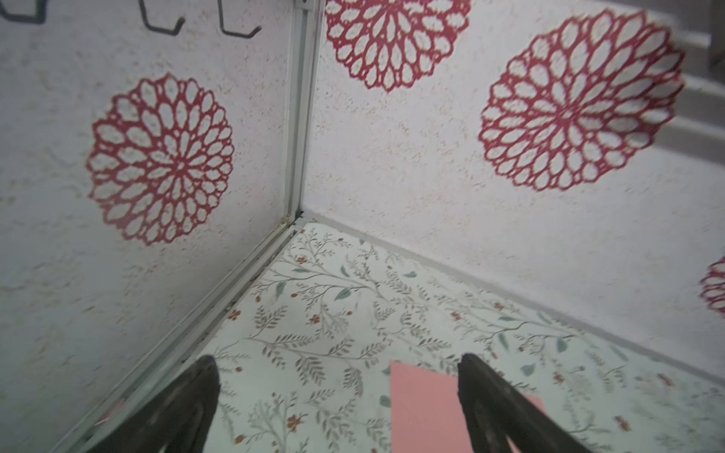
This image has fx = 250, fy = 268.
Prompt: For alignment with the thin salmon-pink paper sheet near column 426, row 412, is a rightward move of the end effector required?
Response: yep

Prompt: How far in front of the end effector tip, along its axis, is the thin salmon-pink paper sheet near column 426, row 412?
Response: roughly 0.103 meters

